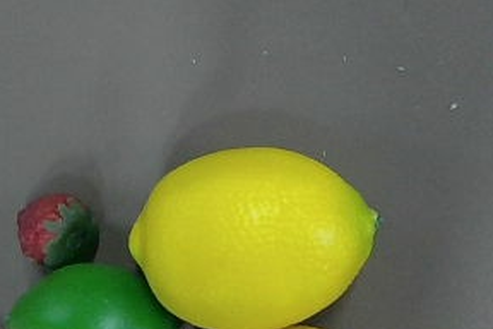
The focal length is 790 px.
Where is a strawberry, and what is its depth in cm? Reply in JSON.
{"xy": [57, 225], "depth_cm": 32.5}
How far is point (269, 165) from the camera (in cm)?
28.6
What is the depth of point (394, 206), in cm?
31.8
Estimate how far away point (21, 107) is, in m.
0.36
